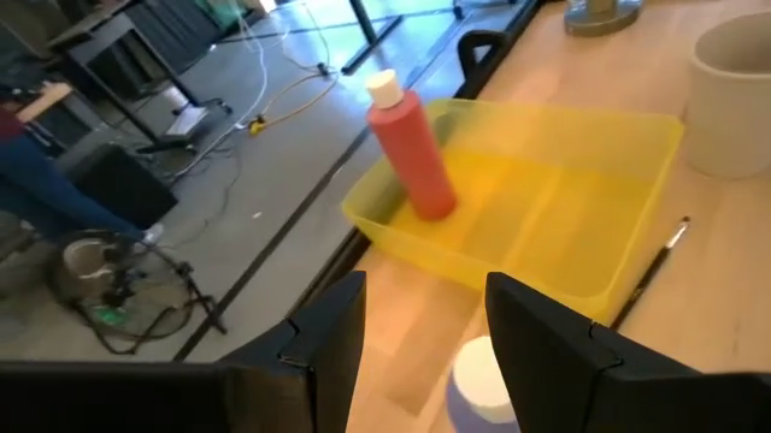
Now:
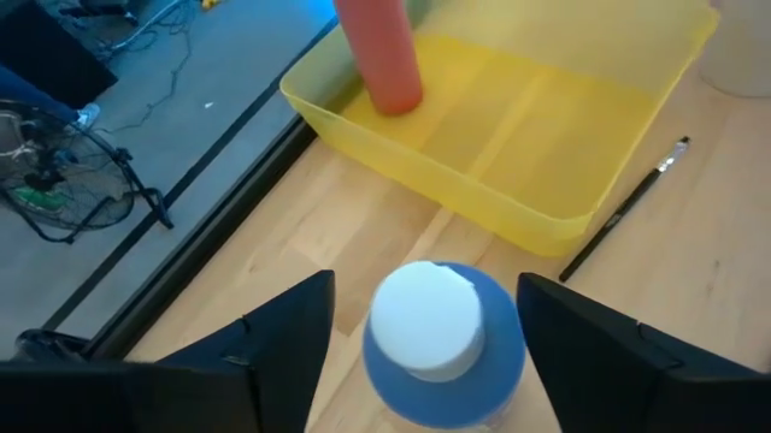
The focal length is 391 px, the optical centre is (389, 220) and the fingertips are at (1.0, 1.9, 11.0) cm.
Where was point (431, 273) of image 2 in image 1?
[487, 344]
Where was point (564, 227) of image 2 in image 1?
[588, 304]
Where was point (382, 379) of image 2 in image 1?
[461, 423]
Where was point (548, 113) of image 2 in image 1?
[565, 207]
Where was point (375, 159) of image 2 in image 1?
[422, 259]
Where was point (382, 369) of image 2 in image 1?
[460, 410]
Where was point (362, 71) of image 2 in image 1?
[404, 187]
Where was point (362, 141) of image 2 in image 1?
[409, 245]
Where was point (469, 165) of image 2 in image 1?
[502, 258]
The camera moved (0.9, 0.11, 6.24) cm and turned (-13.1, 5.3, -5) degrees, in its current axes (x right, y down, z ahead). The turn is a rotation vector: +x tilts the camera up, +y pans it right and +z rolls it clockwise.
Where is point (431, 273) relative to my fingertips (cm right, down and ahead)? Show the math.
In image 1: (487, 344)
Lens distortion: small, but there's too little parallax to triangulate reliably
Depth by eye ≈ 9.9 cm
Right of the camera = (x − centre x) × depth / focal length = (431 − 389) × 9.9 / 391 = 1.1 cm
Down from the camera = (y − centre y) × depth / focal length = (273 − 220) × 9.9 / 391 = 1.3 cm
From the fingertips = (right, down, depth) − fingertips = (1.1, 1.3, 9.9) − (1.0, 1.9, 11.0) = (0.1, -0.6, -1.1) cm
Between the fingers? yes
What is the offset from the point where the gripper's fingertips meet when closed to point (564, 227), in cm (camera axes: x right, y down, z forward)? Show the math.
In image 1: (588, 304)
Lens distortion: small
Corrected for the turn = (588, 304) rotated by (13.1, -5.3, 5) degrees = (536, 226)
Disparity in x = 536 − 564 = -28 px
Pixels from centre = 536 − 389 = 147 px
Depth = (focal length × move right − pixels from centre × move ahead) / disparity = (391 × 0.9 − 147 × 6.24) / (-28) = (351.9 − 917.28) / (-28) = -565.38 / (-28) = 20.2 cm
Right of the camera = (x − centre x) × depth / focal length = (564 − 389) × 20.2 / 391 = 9.0 cm
Down from the camera = (y − centre y) × depth / focal length = (227 − 220) × 20.2 / 391 = 0.4 cm
From the fingertips = (right, down, depth) − fingertips = (9.0, 0.4, 20.2) − (1.0, 1.9, 11.0) = (8.0, -1.5, 9.2) cm
Between the fingers? no
